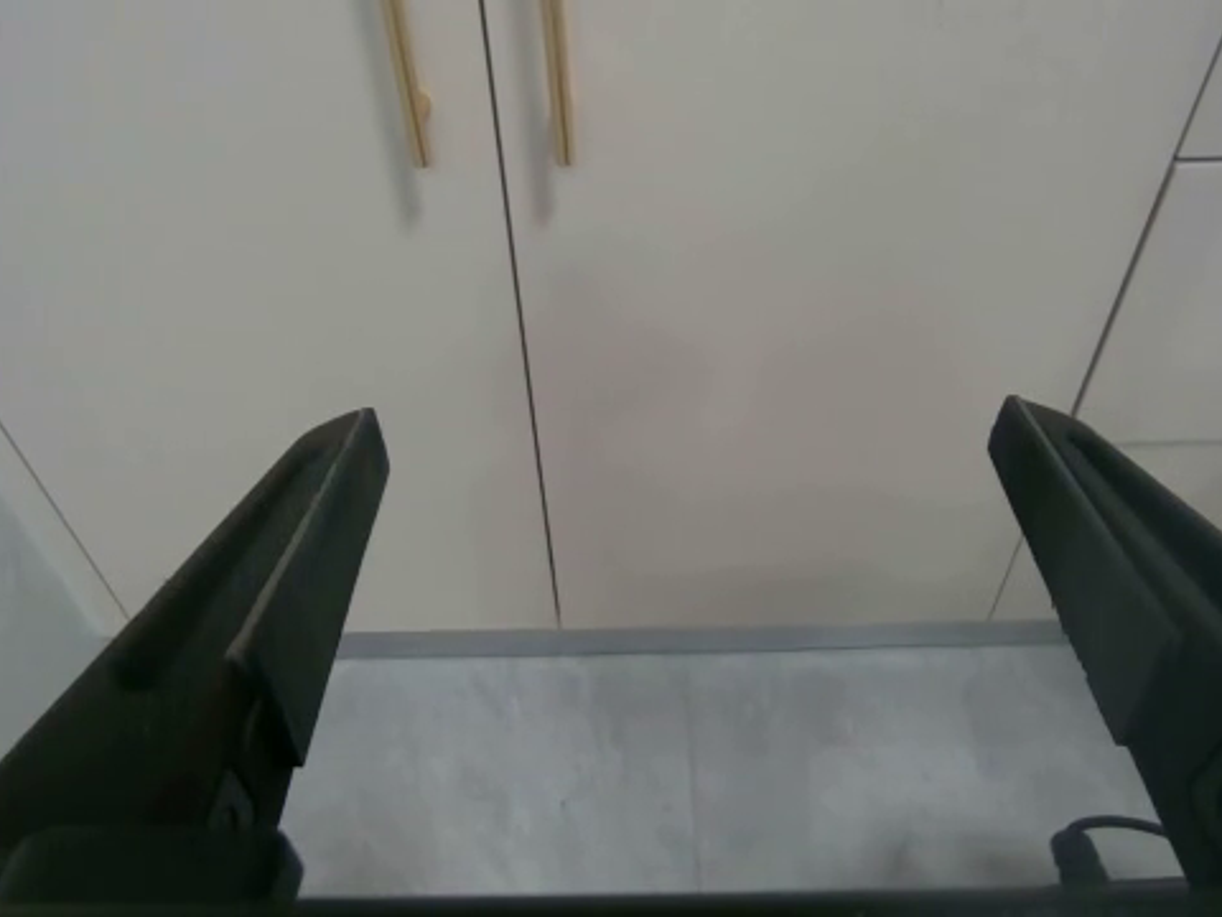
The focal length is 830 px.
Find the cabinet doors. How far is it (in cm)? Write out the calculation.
Pixel: (841, 281)
Edges: (530, 313), (1103, 313)
Span in pixels = 1103 − 530 = 573 px
Real span ≈ 38.6 cm
Depth = focal length × real span / span in pixels = 830 × 38.6 / 573 = 55.9 cm
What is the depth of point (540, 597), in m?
0.728
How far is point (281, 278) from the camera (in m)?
0.526
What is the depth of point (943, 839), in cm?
72.2
